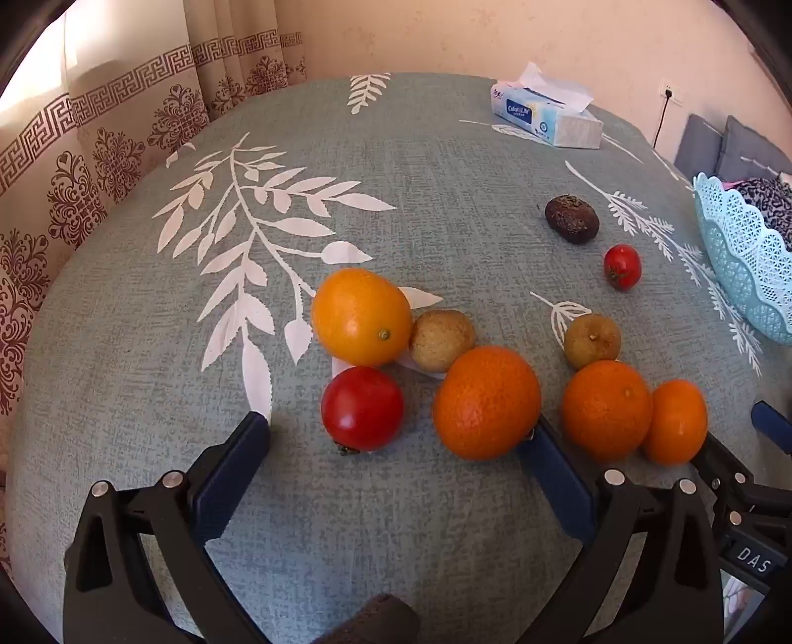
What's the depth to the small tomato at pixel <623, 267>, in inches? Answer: That's 5.4 in.
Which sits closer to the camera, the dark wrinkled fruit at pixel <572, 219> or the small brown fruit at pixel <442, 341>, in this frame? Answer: The small brown fruit is the nearer one.
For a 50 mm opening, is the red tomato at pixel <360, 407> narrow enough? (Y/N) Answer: Y.
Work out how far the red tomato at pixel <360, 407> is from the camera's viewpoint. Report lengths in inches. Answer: I'd estimate 3.7 in.
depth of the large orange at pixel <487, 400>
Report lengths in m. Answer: 0.082 m from the camera.
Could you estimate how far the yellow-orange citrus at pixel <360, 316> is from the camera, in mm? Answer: 102 mm or so.
